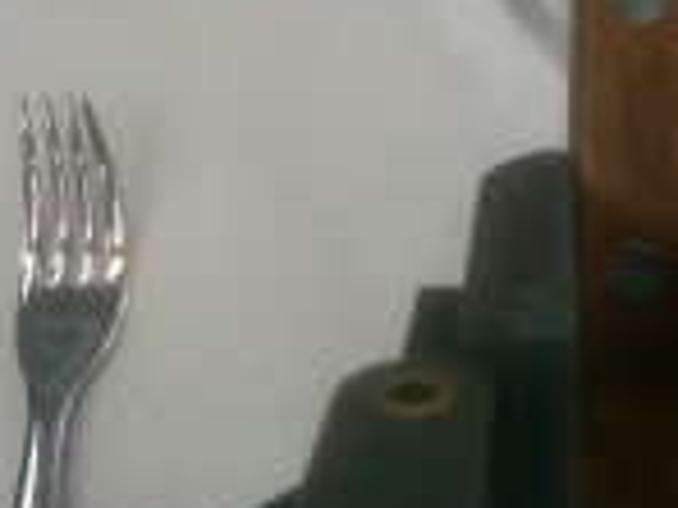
> what is distance of pixel <180, 496> to the camera
0.222 m
> What's the depth to pixel <368, 432>?
0.065 m
> Quick check: how far is pixel <180, 496> from pixel <657, 272>?
0.158 m
> Give the depth of pixel <368, 304> relative to the camera.
0.225 m
> Compute the depth of pixel <629, 189> in camera coordinates.
0.082 m
> Between pixel <657, 272> and pixel <139, 121>, how much farther out is the latter?
0.169 m
